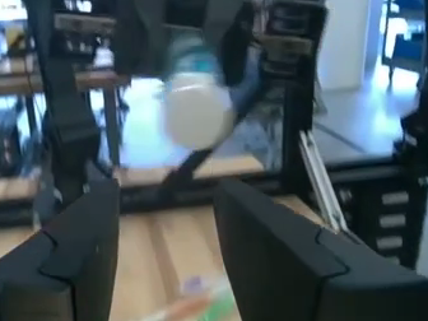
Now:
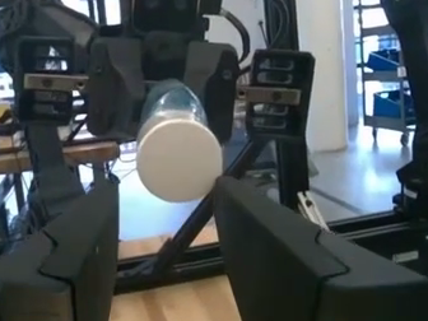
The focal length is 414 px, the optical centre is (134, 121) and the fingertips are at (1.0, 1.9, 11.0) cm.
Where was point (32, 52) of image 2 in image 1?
out of view
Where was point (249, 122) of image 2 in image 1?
[260, 66]
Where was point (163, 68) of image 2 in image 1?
[185, 13]
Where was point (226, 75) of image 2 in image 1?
[243, 25]
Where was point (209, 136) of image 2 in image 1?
[223, 96]
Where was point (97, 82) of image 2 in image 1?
[123, 28]
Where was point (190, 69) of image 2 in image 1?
[210, 20]
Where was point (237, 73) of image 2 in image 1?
[254, 17]
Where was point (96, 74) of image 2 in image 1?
[123, 20]
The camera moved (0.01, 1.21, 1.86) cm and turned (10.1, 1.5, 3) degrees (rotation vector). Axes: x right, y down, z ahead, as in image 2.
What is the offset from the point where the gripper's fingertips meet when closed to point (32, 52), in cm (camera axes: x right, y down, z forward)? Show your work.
In image 1: out of view, so can't triangulate
Estimated depth ≈ 26.3 cm
Right of the camera = (x - centre x) × depth / focal length = (32 - 134) × 26.3 / 414 = -6.5 cm
Down from the camera = (y - centre y) × depth / focal length = (52 - 121) × 26.3 / 414 = -4.4 cm
Offset = (right, down, depth) - fingertips = (-6.5, -4.4, 26.3) - (1.0, 1.9, 11.0) = (-7.5, -6.3, 15.3) cm
Between the fingers? no
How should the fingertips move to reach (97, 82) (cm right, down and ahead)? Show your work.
In image 1: (123, 28)
Lens distortion: small
Corrected for the turn = (123, 28) rotated by (-10.1, -1.5, -3) degrees = (110, 103)
Disparity in y = 103 - 82 = 21 px
Pixels from centre = 103 - 121 = -18 px
Depth = (focal length × move down - pixels from centre × move ahead) / disparity = (414 × 1.21 - (-18) × 1.86) / 21 = (500.94 - (-33.48)) / 21 = 534.42 / 21 = 25.4 cm
Right of the camera = (x - centre x) × depth / focal length = (97 - 134) × 25.4 / 414 = -2.3 cm
Down from the camera = (y - centre y) × depth / focal length = (82 - 121) × 25.4 / 414 = -2.4 cm
Offset = (right, down, depth) - fingertips = (-2.3, -2.4, 25.4) - (1.0, 1.9, 11.0) = (-3.3, -4.3, 14.4) cm
Between the fingers? no
